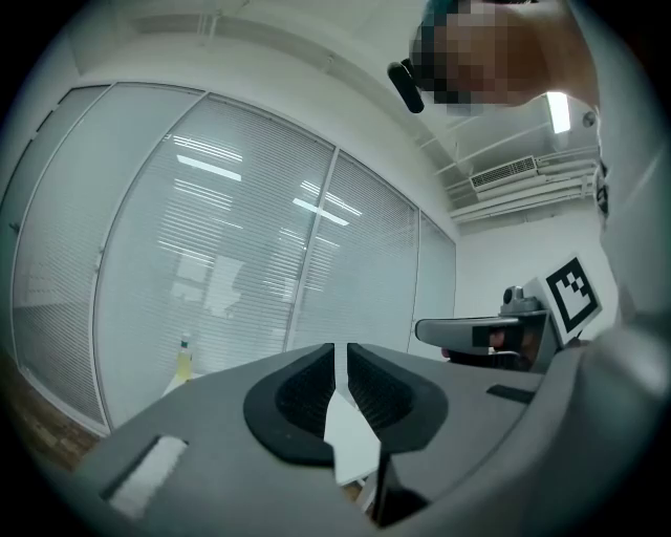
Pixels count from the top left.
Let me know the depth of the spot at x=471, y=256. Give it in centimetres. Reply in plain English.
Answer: The distance from the camera to the spot at x=471, y=256 is 196.3 centimetres.
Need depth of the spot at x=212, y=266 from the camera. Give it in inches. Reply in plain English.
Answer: From the viewpoint of this photo, the spot at x=212, y=266 is 25.5 inches away.
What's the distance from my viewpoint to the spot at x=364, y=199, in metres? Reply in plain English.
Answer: The spot at x=364, y=199 appears at a camera distance of 1.177 metres.
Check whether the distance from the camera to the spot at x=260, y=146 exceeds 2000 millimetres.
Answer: No.
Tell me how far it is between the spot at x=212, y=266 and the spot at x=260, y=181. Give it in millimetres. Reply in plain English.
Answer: distance from the spot at x=212, y=266 to the spot at x=260, y=181 is roughly 531 millimetres
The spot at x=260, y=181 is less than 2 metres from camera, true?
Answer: Yes.
